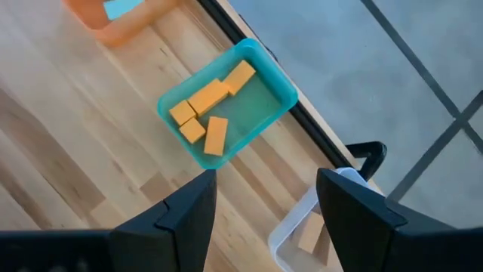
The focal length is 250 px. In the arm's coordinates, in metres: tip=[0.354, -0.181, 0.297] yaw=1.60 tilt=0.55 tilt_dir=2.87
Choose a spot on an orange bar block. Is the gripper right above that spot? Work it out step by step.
Orange bar block: at (204, 100)
Going straight down, the gripper lands at: (219, 177)
Offset right in the picture ≈ -0.029 m
Offset up in the picture ≈ 0.120 m
Picture right, in the arm's axes = (cos(yaw), sin(yaw)) = (cos(1.60), sin(1.60)) = (-0.029, 1.000)
Picture up, in the arm's axes = (-sin(yaw), cos(yaw)) = (-1.000, -0.029)
Move = offset right × picture right + offset up × picture up = -0.029 × (-0.029, 1.000) + 0.120 × (-1.000, -0.029) = (-0.119, -0.032) m
New position = tip + move = (0.354, -0.181) + (-0.119, -0.032) = (0.235, -0.213) m
Length of the move = √((-0.119)² + (-0.032)²) = 0.123 m
Lined up (within 0.02 m)? 0.123 ≥ 0.02, so no
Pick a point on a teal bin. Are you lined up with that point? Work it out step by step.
Teal bin: at (252, 109)
Going straight down, the gripper lands at: (219, 177)
Offset right in the picture ≈ 0.056 m
Offset up in the picture ≈ 0.119 m
Picture right, in the arm's axes = (cos(yaw), sin(yaw)) = (cos(1.60), sin(1.60)) = (-0.029, 1.000)
Picture up, in the arm's axes = (-sin(yaw), cos(yaw)) = (-1.000, -0.029)
Move = offset right × picture right + offset up × picture up = 0.056 × (-0.029, 1.000) + 0.119 × (-1.000, -0.029) = (-0.121, 0.053) m
New position = tip + move = (0.354, -0.181) + (-0.121, 0.053) = (0.233, -0.128) m
Length of the move = √((-0.121)² + 0.053²) = 0.132 m
Lined up (within 0.02 m)? 0.132 ≥ 0.02, so no
